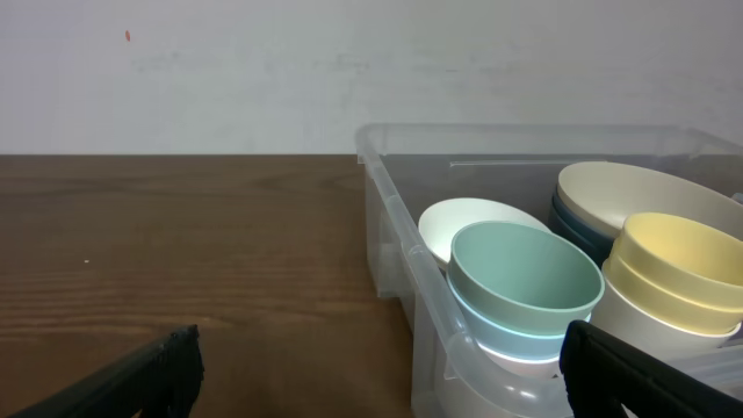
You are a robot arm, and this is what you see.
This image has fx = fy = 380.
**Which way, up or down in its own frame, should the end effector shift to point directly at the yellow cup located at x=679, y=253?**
down

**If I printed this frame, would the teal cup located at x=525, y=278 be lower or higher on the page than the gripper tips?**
higher

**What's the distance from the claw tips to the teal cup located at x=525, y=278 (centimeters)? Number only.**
16.4

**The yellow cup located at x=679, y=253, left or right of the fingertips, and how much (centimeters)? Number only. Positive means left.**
-20.8

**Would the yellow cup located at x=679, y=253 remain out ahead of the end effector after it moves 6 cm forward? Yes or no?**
yes

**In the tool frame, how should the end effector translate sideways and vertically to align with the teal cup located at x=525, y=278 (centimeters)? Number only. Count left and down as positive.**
[-9.3, 6.6]

